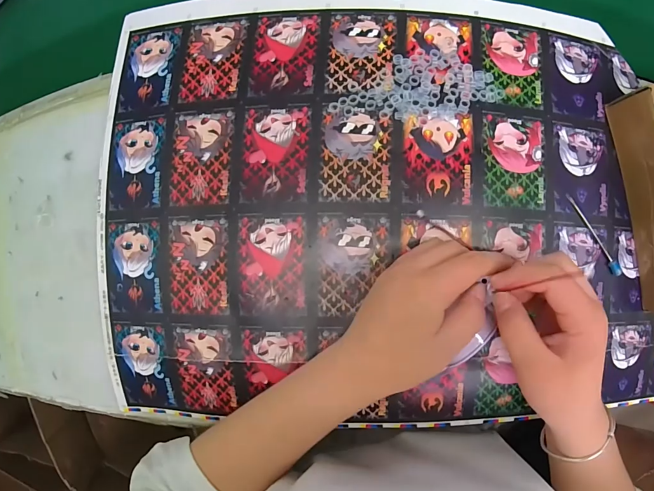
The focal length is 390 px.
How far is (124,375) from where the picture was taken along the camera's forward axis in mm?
334

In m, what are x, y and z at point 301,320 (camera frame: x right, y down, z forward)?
(-0.022, 0.060, 0.316)

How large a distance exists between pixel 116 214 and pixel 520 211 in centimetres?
35.7

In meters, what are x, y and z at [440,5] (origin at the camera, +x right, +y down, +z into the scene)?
(0.088, -0.220, 0.294)

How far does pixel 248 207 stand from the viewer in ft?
1.05

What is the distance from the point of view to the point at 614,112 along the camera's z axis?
0.27 metres

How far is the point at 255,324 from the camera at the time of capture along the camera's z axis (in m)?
0.32

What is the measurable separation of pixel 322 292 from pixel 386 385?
0.323 ft

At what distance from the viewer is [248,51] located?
0.32m

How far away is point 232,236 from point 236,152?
0.07 m

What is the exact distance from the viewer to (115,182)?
0.32 metres

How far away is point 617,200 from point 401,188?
201 mm

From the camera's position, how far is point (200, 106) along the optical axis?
0.32 meters

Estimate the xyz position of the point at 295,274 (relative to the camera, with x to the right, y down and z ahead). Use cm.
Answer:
(-2.6, 2.3, 31.7)

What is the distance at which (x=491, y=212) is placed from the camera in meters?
0.30

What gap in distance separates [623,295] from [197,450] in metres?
0.40

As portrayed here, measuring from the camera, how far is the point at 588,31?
273 millimetres
